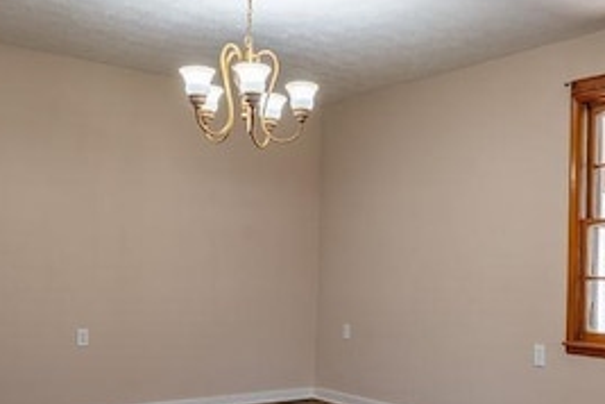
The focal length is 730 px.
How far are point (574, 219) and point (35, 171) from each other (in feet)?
11.7

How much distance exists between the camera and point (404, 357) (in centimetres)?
534

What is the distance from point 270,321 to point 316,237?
835 millimetres

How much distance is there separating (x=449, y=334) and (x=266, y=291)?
1.76m

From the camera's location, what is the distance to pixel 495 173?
15.5ft

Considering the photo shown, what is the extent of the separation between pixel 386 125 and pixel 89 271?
7.92 ft

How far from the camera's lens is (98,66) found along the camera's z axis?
555 centimetres

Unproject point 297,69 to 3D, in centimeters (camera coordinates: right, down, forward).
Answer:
(0, -93, 538)

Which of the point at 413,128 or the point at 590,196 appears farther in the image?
the point at 413,128

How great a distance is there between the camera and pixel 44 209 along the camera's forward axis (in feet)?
17.4

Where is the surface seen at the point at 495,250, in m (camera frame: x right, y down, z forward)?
(1.28, 0.32, 4.68)

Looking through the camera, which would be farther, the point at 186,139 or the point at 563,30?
the point at 186,139

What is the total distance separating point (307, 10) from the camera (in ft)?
13.7

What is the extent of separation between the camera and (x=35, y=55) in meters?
5.34

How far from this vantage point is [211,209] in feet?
19.4

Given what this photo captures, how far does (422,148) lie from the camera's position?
5.37 meters

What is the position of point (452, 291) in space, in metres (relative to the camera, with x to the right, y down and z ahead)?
(1.06, 0.63, 4.99)

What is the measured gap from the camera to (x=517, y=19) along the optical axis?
4.06 metres

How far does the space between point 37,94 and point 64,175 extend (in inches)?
21.8

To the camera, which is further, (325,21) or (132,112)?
(132,112)

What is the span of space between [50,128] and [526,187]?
3224 millimetres
